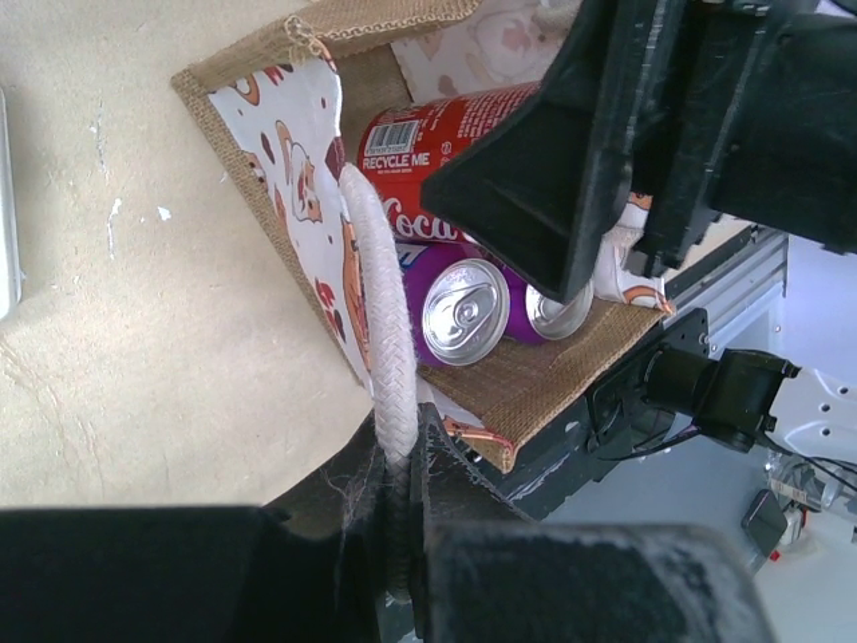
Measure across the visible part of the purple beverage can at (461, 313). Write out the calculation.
Actual size ~ 6.1 cm
Opposite edges: (447, 243), (471, 363)
Apparent size = sqrt((471 - 447)**2 + (363 - 243)**2) = 122 px
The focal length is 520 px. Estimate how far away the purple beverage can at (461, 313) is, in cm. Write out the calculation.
Depth = focal length * actual size / apparent size = 520 * 6.1 / 122 = 26.0 cm
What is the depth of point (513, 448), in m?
0.243
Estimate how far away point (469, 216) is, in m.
0.192
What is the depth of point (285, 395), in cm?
33.6
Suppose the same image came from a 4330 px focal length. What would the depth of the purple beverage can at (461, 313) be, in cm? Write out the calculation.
Depth = focal length * actual size / apparent size = 4330 * 6.1 / 122 = 216.5 cm
